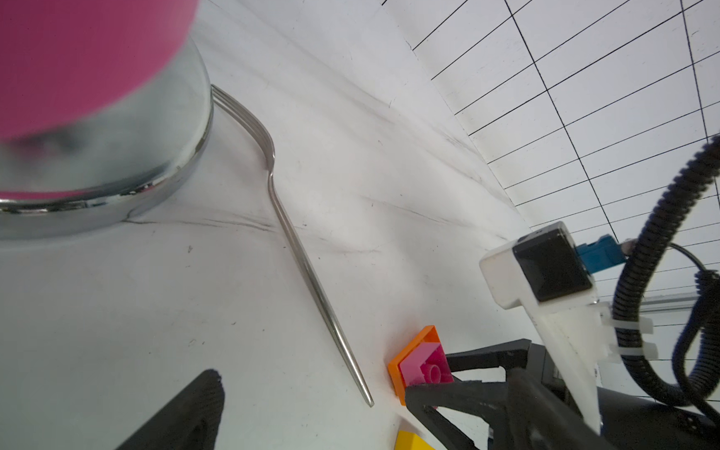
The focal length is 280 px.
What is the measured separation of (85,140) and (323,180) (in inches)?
5.53

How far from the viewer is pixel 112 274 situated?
12.3cm

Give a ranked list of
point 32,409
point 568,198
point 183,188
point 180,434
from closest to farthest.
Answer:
1. point 180,434
2. point 32,409
3. point 183,188
4. point 568,198

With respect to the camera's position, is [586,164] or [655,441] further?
[586,164]

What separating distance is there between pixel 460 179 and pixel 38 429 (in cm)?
45.8

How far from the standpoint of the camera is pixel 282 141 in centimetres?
20.9

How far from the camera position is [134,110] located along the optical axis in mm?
129

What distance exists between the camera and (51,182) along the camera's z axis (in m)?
0.105

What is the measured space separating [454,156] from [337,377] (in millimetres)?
375

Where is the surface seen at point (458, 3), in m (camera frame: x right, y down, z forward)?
(0.145, -0.305, 0.408)

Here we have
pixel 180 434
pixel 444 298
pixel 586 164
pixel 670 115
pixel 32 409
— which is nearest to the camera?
pixel 180 434

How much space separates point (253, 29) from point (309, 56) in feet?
0.175

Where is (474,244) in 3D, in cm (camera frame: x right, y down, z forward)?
(16.9, 2.7, 41.0)

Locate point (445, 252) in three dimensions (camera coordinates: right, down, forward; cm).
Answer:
(10.5, 3.1, 34.1)

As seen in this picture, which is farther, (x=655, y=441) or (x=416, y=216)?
(x=416, y=216)

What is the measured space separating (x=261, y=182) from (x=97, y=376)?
119 mm

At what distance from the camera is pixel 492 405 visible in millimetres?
155

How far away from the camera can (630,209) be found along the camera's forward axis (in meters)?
0.556

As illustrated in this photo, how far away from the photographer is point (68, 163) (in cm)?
10.8

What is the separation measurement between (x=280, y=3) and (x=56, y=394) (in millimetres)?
287

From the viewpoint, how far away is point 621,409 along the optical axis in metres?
0.142

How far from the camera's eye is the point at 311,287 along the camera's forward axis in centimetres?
19.0

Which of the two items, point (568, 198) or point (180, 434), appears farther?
point (568, 198)
